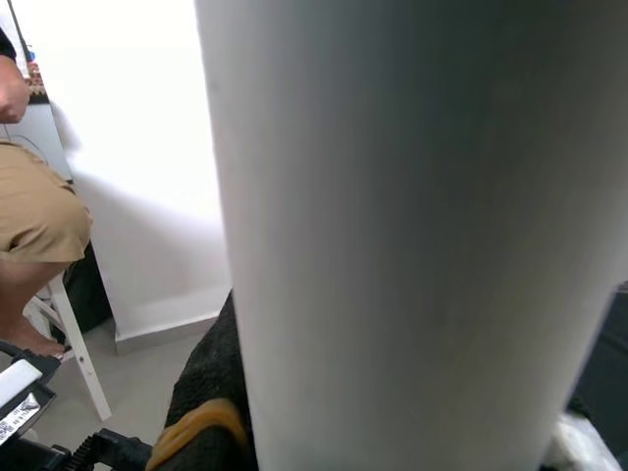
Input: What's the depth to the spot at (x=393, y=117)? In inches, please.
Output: About 1.9 inches.
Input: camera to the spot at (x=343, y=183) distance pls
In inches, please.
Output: About 2.0 inches.
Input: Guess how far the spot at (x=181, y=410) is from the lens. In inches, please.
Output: About 2.5 inches.
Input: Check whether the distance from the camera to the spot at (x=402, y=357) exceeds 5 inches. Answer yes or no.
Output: No.
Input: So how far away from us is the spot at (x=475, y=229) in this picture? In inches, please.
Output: About 1.9 inches.
